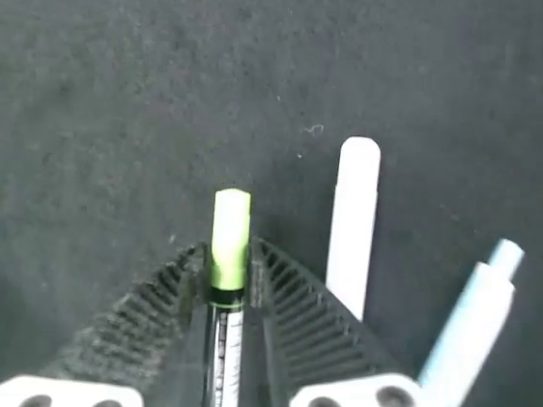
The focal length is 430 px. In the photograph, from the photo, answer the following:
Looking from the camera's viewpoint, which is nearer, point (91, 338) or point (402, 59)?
point (91, 338)

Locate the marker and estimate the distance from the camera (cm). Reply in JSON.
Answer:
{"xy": [231, 229], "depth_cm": 12.4}

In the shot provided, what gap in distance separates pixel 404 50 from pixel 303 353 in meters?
0.097

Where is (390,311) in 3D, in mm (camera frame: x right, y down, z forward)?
(40, 36, 147)

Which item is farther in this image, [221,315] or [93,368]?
[221,315]

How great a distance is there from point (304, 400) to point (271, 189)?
0.249 feet

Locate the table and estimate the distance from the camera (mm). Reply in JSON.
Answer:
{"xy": [94, 83], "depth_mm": 135}

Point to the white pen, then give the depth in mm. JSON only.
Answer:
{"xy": [353, 218], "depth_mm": 139}

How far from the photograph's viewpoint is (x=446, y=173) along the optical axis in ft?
0.465

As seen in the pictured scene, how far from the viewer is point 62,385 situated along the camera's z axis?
76mm

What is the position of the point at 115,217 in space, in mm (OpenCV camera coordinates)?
(-51, 4, 141)

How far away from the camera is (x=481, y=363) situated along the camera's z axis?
14.6 cm

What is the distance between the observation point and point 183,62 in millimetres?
135

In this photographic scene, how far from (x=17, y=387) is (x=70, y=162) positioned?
8.0cm

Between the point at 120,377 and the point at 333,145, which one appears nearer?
the point at 120,377

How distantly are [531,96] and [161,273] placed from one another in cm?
12.5

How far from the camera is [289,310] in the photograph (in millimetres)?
103

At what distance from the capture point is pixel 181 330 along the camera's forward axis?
0.326 ft

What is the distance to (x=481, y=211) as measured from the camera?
0.144 metres

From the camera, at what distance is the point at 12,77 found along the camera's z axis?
0.440ft
